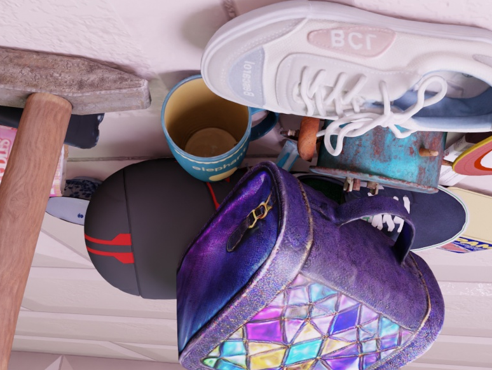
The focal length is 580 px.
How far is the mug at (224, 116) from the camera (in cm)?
57.3
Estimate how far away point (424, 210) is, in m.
0.583
